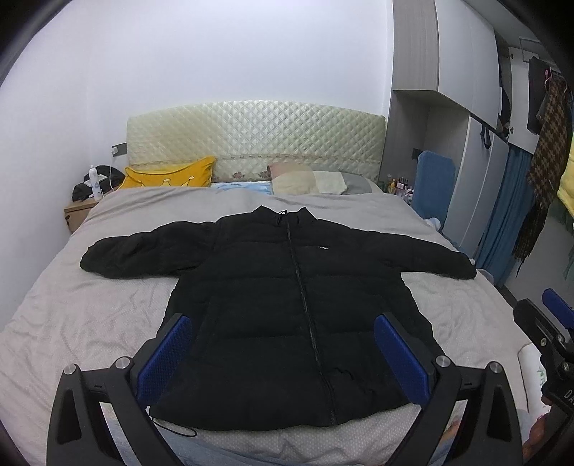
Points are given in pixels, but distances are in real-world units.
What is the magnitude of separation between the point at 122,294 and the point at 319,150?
1295mm

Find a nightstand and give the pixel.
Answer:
[77,212]

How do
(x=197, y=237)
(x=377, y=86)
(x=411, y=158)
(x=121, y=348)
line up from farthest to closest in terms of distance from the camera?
(x=411, y=158) → (x=377, y=86) → (x=197, y=237) → (x=121, y=348)

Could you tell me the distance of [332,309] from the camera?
0.43 m

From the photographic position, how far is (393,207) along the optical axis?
3.301 feet

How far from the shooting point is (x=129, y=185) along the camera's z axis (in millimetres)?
1030

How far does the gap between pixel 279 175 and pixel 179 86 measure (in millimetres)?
916

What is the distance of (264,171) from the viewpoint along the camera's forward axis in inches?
52.39

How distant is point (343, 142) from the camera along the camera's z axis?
1.27 meters

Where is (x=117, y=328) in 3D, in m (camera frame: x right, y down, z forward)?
(-0.386, 0.182, 0.373)

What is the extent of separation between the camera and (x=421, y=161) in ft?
3.26

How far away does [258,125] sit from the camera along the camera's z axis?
1179mm

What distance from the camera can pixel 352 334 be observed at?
14.74 inches

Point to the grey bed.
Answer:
[72, 315]

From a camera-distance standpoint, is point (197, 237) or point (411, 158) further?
point (411, 158)

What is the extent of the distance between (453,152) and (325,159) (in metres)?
0.93

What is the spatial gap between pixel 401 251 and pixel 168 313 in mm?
653

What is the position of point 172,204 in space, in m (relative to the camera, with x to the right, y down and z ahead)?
(-0.519, -0.208, 0.902)

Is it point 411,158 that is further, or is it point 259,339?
point 411,158

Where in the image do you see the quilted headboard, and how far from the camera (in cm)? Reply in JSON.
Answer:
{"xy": [255, 140], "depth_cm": 122.2}

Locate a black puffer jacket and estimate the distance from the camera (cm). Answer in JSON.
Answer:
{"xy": [280, 301], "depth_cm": 44.6}
